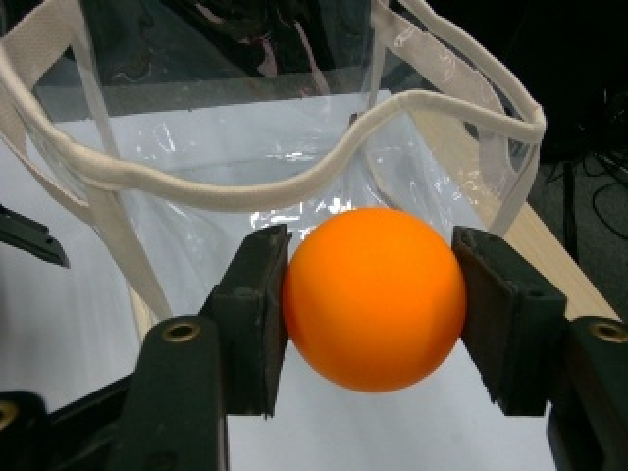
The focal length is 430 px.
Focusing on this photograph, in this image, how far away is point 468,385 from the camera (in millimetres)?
327

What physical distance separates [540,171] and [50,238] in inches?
63.36

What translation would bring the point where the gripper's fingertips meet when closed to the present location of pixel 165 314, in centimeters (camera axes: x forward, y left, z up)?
(8.0, 8.0, -2.9)

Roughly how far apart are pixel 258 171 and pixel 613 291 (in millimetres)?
1276

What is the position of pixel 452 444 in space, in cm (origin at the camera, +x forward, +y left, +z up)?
(29.9, -9.9, -15.0)

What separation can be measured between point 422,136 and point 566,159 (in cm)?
132.5

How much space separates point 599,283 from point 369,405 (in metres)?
1.25

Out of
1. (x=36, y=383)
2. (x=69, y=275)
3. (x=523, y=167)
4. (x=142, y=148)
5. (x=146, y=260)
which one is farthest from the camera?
(x=142, y=148)

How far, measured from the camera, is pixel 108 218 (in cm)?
14.1

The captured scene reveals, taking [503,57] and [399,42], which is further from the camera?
[503,57]

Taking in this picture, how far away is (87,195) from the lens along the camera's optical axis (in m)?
0.14

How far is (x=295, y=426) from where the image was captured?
0.953 ft

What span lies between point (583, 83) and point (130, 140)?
1.43 meters

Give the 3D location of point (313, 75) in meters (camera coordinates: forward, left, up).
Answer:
(0.437, 0.001, 0.164)

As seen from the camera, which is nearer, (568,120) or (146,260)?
(146,260)

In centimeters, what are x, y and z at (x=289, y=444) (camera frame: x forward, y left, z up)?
(28.3, 1.6, -13.9)

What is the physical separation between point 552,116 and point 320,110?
128.2 cm

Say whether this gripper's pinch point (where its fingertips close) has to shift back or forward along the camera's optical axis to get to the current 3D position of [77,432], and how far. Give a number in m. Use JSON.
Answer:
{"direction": "back", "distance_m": 0.050}

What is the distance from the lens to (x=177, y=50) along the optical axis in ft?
1.11

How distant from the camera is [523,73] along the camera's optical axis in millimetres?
1361

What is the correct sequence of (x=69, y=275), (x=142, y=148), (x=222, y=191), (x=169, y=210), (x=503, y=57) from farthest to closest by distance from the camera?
(x=503, y=57) → (x=142, y=148) → (x=169, y=210) → (x=69, y=275) → (x=222, y=191)

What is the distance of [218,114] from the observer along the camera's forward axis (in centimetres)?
45.2

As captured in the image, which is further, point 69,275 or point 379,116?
point 69,275

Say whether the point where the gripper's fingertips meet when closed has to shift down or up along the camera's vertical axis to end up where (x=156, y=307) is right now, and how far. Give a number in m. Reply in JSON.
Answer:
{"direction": "down", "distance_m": 0.024}

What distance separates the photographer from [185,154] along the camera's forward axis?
0.41 m

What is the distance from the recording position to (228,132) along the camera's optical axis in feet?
1.44

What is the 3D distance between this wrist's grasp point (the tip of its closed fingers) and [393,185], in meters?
0.34
